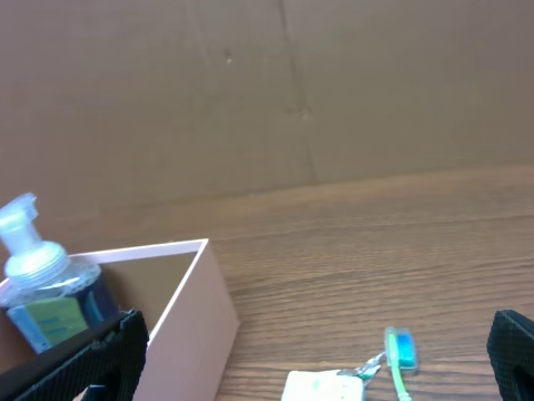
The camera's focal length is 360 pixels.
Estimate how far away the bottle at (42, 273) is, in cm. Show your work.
True span ≈ 6.8 cm
Endpoints: (1, 308), (67, 254)
Span in the image = √((67 − 1)² + (308 − 254)²) = 85 px
Distance = focal length × true span ÷ span in the image = 360 × 6.8 ÷ 85 = 28.8 cm
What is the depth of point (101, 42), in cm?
57.6
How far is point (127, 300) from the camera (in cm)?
35.7
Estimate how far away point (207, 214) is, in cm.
61.9
